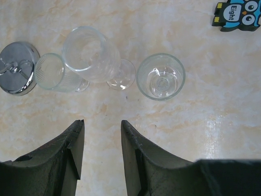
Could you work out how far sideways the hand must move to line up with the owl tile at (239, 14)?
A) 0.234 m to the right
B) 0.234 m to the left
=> A
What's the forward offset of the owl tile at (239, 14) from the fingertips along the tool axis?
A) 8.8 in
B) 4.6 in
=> A
